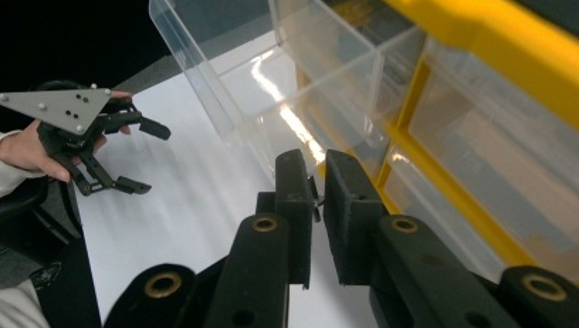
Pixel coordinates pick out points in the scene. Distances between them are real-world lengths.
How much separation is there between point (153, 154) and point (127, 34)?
0.951 m

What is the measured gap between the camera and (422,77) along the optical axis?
0.532ft

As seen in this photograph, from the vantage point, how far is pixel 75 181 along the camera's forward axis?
0.336m

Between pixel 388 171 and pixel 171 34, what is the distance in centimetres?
18.5

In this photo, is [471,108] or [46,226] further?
[46,226]

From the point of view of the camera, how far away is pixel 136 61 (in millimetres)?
1292

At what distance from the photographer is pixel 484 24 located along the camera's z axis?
0.109 meters

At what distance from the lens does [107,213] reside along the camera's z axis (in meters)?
0.438

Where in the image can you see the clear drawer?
(268,71)

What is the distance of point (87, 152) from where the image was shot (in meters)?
0.351

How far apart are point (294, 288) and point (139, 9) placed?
1198 millimetres

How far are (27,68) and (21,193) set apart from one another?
88.1cm

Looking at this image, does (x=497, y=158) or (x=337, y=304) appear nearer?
(x=497, y=158)

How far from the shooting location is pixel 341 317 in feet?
1.138

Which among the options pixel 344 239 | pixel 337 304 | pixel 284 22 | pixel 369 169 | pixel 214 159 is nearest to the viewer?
pixel 344 239

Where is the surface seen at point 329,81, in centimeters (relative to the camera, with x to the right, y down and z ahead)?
(1.9, -3.8, 14.2)

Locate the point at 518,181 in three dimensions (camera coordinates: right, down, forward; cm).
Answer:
(10.6, 0.8, 14.3)

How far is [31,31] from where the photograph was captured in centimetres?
98.3
